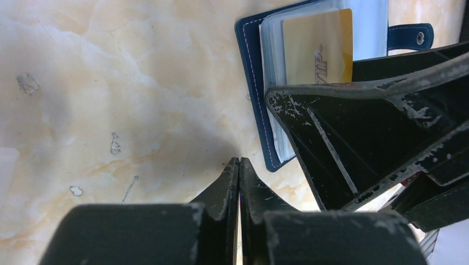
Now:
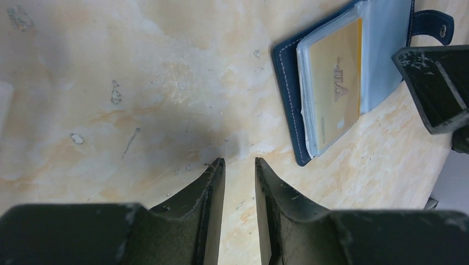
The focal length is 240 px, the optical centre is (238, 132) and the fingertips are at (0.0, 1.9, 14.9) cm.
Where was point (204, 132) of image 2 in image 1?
[200, 175]
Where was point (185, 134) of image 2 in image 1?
[182, 179]
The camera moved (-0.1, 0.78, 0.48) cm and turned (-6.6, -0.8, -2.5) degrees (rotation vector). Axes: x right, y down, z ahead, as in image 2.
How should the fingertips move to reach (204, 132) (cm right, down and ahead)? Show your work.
In image 1: (200, 175)
Lens distortion: small, but the shift is too small to rely on once the turn is undone
Depth by eye ~ 13.8 cm
Right of the camera = (x - centre x) * depth / focal length = (204 - 238) * 13.8 / 240 = -2.0 cm
Down from the camera = (y - centre y) * depth / focal length = (132 - 132) * 13.8 / 240 = 0.0 cm
Offset = (right, down, depth) - fingertips = (-2.0, 0.0, 13.8) - (0.0, 1.9, 14.9) = (-2.0, -1.9, -1.1) cm
Between the fingers? no
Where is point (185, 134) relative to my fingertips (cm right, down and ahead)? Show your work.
In image 1: (182, 179)
Lens distortion: small
Corrected for the turn = (182, 179) rotated by (6.6, 0.8, 2.5) degrees = (185, 148)
Disparity in y = 148 - 134 = 14 px
Pixels from centre = 148 - 132 = 16 px
Depth = (focal length * move down - pixels from centre * move ahead) / disparity = (240 * 0.78 - 16 * 0.48) / 14 = (187.2 - 7.68) / 14 = 179.52 / 14 = 12.8 cm
Right of the camera = (x - centre x) * depth / focal length = (185 - 238) * 12.8 / 240 = -2.8 cm
Down from the camera = (y - centre y) * depth / focal length = (134 - 132) * 12.8 / 240 = 0.1 cm
Offset = (right, down, depth) - fingertips = (-2.8, 0.1, 12.8) - (0.0, 1.9, 14.9) = (-2.8, -1.8, -2.1) cm
Between the fingers? no
